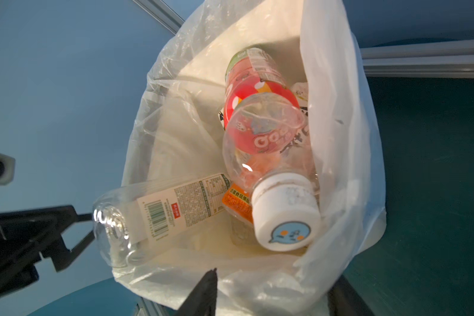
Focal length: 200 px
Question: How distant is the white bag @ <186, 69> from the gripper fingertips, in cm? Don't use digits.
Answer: Twenty-four centimetres

